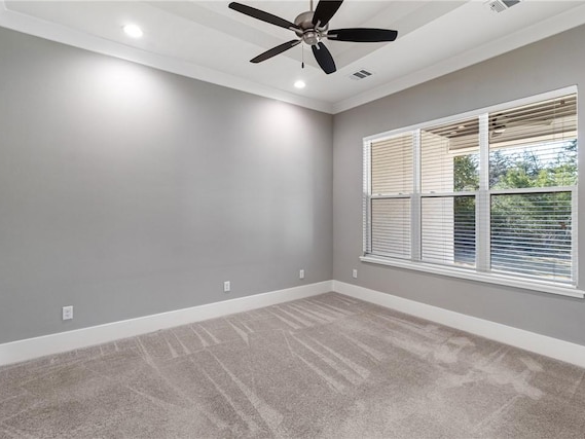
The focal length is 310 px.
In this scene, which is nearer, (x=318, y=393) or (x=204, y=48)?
(x=318, y=393)

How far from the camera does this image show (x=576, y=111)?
2593 millimetres

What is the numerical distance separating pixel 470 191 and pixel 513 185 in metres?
0.42

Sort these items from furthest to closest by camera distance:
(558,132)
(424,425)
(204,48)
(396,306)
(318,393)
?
(396,306), (204,48), (558,132), (318,393), (424,425)

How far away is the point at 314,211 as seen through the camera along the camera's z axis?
4.79 metres

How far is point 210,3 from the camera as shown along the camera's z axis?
278 cm

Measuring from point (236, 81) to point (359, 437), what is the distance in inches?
152

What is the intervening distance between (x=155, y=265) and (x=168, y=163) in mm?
1138

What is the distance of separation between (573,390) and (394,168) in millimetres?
2876

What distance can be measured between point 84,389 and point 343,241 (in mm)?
3585

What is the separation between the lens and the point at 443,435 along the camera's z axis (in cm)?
178

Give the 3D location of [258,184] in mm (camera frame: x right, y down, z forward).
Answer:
(-456, -476, 4162)

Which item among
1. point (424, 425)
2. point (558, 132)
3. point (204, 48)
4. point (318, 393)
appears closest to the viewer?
point (424, 425)

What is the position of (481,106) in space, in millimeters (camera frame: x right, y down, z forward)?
(2003, -1196, 3174)

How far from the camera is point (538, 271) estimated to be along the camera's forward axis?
2838mm

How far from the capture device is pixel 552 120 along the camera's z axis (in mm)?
2748

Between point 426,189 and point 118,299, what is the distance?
3725 mm

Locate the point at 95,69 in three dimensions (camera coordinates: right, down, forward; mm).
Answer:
(-1918, -1463, 3024)

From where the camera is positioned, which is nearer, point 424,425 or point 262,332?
point 424,425

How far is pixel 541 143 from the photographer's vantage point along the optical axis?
281cm

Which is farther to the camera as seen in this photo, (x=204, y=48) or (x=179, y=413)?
(x=204, y=48)

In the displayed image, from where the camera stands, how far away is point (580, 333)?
101 inches

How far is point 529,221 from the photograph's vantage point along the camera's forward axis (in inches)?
114
